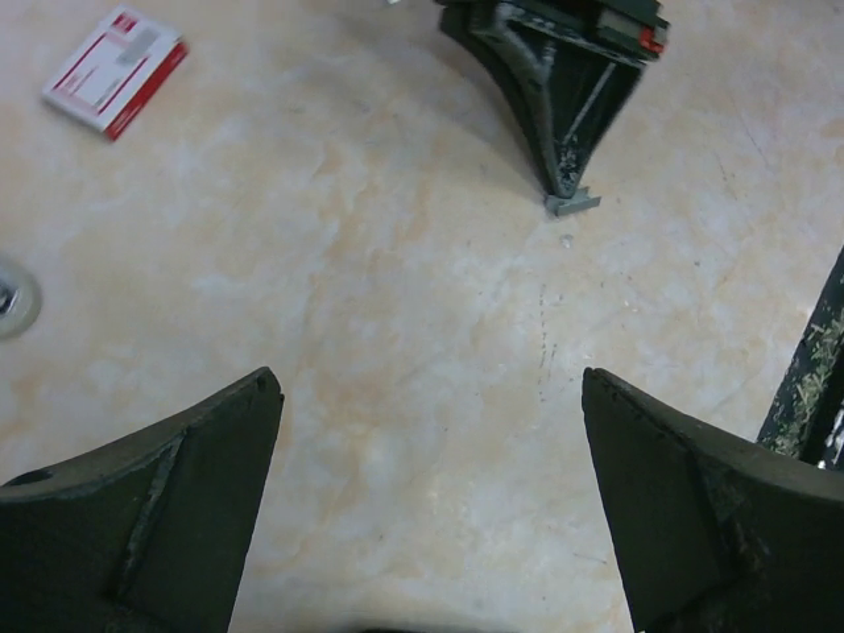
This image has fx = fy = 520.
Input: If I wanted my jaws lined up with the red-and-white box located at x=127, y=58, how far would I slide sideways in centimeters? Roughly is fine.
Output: left by 16
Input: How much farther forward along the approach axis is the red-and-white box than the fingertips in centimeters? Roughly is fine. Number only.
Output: 20
